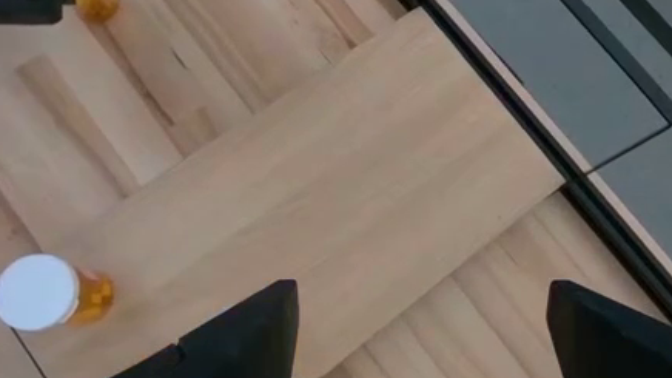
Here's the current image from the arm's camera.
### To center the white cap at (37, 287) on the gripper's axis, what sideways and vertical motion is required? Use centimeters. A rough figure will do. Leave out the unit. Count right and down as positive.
[-22, 9]

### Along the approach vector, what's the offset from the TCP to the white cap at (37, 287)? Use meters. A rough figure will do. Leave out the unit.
0.17

